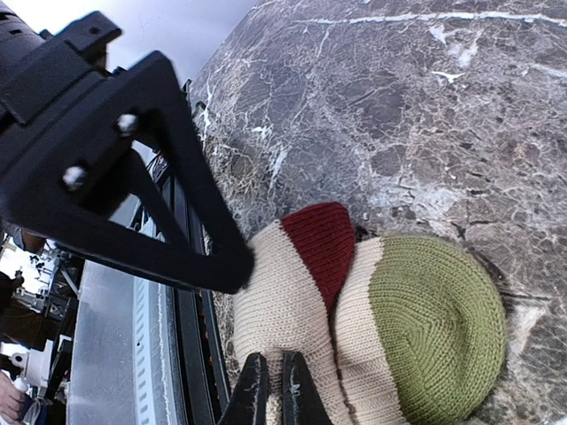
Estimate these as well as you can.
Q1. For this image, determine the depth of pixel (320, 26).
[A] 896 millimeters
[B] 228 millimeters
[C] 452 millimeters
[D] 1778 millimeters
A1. [B]

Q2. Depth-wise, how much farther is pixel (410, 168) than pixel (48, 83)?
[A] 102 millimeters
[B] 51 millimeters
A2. [B]

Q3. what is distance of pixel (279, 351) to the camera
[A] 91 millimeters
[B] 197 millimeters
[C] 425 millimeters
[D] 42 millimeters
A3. [A]

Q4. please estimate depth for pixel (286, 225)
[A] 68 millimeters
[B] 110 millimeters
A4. [B]

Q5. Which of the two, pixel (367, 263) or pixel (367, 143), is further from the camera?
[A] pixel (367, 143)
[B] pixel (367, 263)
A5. [A]

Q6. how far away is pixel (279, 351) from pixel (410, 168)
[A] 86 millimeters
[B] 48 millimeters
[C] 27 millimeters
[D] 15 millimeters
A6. [A]

